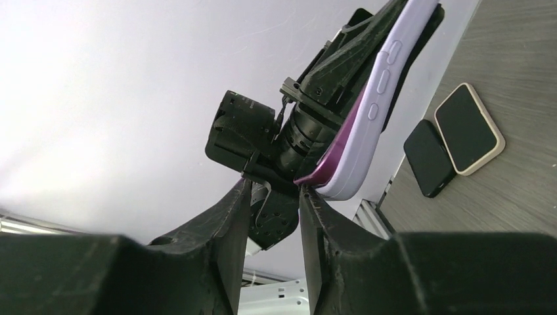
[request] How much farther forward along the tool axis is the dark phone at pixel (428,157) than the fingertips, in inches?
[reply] I'd say 9.1 inches.
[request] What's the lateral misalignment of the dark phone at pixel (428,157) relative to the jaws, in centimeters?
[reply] For the dark phone at pixel (428,157): 25.8 centimeters to the right.
